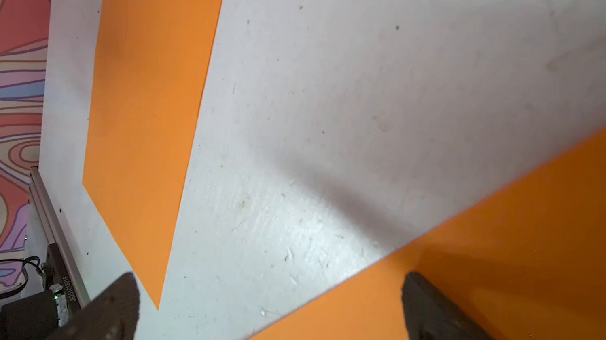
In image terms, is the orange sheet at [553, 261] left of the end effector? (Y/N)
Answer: N
